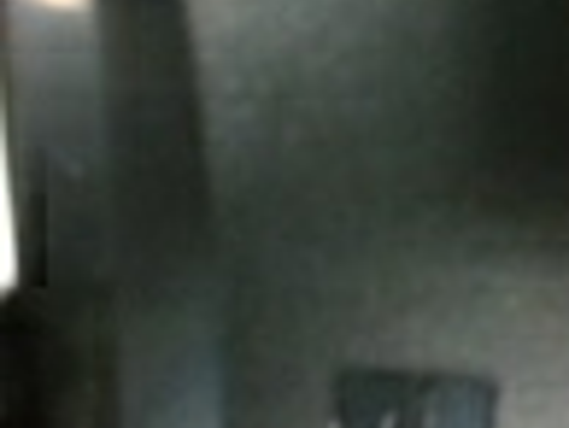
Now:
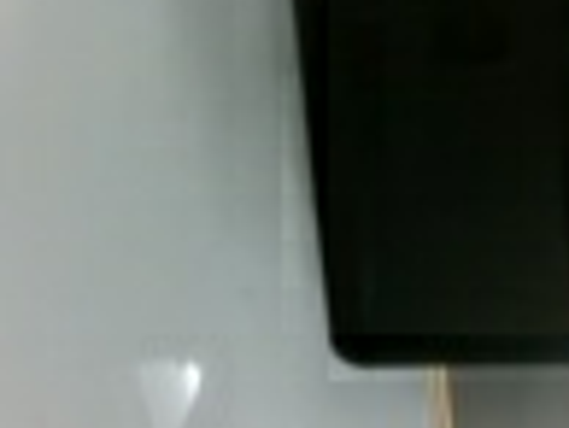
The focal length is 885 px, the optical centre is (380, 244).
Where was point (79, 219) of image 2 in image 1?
out of view
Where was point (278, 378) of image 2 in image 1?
out of view
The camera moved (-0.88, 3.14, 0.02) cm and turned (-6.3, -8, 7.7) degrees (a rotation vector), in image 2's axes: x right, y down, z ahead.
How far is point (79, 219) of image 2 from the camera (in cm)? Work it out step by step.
Match in image 1: out of view, so can't triangulate
Depth ≈ 17.6 cm
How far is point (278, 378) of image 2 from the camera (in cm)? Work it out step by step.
Match in image 1: out of view, so can't triangulate
Depth ≈ 18.8 cm
